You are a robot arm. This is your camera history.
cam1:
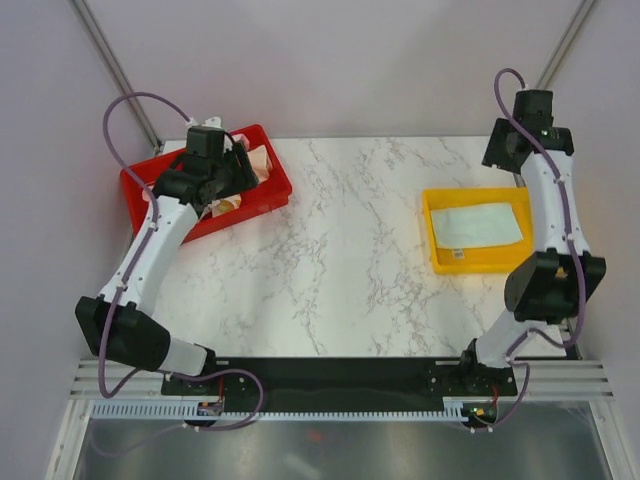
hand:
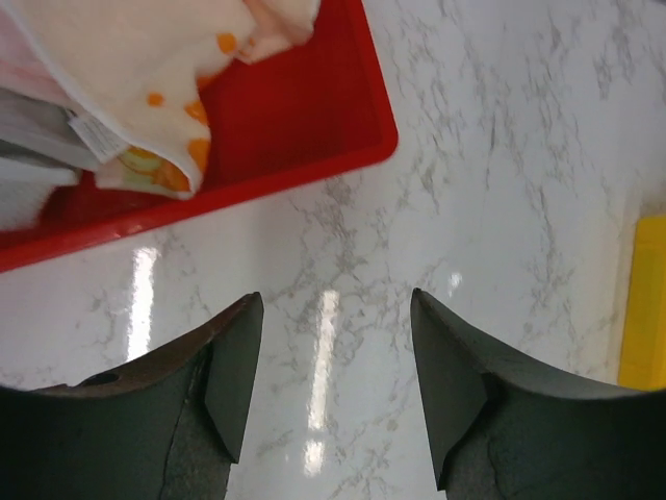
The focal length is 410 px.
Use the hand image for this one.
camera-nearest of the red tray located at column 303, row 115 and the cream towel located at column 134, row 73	cream towel
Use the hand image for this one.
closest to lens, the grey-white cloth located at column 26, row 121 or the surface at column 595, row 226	grey-white cloth located at column 26, row 121
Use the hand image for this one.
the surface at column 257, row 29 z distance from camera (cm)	33
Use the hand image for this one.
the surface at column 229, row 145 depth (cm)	37
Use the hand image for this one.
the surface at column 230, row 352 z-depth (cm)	11
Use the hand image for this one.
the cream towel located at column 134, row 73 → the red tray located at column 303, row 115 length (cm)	15
